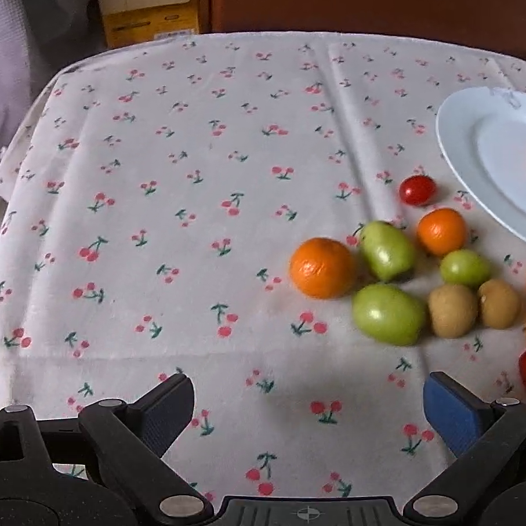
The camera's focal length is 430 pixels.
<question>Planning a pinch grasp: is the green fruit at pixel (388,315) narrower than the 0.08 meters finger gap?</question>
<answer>yes</answer>
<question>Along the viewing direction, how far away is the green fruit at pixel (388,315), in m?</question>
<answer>I'd estimate 0.200 meters.</answer>
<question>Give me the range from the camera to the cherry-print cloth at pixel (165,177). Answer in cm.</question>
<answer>It's roughly 26.1 centimeters from the lens.</answer>
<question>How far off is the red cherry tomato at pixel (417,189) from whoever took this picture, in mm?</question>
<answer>260 millimeters.</answer>
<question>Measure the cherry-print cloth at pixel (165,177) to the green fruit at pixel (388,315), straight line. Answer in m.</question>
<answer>Roughly 0.165 meters in a straight line.</answer>
